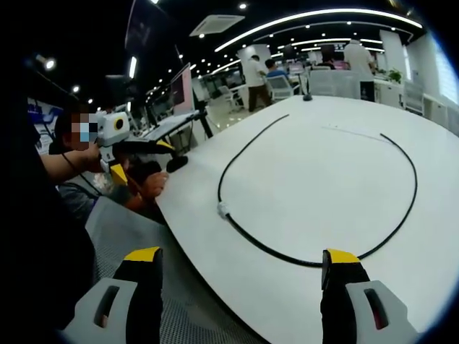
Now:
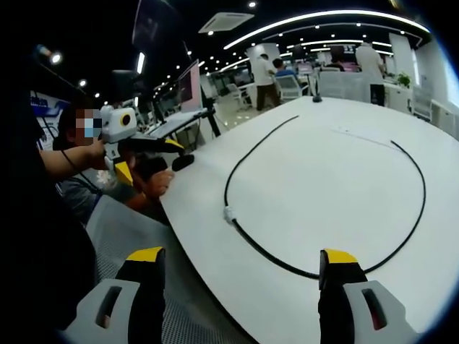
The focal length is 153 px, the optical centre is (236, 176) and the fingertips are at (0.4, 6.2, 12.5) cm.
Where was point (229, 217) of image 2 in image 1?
[223, 212]
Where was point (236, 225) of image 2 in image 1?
[230, 219]
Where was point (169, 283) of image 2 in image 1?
[167, 283]
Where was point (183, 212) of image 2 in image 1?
[179, 211]
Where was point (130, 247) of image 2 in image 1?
[128, 247]
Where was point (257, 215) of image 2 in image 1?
[250, 209]
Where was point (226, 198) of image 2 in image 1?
[220, 194]
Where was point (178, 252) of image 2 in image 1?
[176, 251]
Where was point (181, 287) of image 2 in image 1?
[180, 286]
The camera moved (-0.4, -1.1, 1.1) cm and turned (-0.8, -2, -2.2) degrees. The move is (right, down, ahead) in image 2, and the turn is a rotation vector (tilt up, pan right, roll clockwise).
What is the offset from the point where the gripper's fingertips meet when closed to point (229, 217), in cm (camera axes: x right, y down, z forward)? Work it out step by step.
In image 1: (223, 212)
Lens distortion: small
With the camera's turn undone = (223, 212) rotated by (0.8, 2, 2.2) degrees = (227, 209)
Shift in y = 209 - 217 = -8 px, too small to triangulate
Estimated depth ≈ 28.4 cm
Right of the camera ≈ -1.3 cm
Down from the camera ≈ 7.8 cm
Offset = (right, down, depth) - fingertips = (-1.3, 7.8, 28.4) - (0.4, 6.2, 12.5) = (-1.7, 1.6, 15.9) cm
If I closed now, would that point be between the fingertips? no
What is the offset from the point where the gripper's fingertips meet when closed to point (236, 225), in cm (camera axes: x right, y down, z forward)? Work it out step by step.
In image 1: (230, 219)
Lens distortion: small
With the camera's turn undone = (230, 219) rotated by (0.8, 2, 2.2) degrees = (234, 217)
Shift in y = 217 - 225 = -8 px, too small to triangulate
Estimated depth ≈ 27.2 cm
Right of the camera ≈ 0.0 cm
Down from the camera ≈ 8.9 cm
Offset = (right, down, depth) - fingertips = (0.0, 8.9, 27.2) - (0.4, 6.2, 12.5) = (-0.4, 2.7, 14.7) cm
If I closed now, would that point be between the fingertips? no
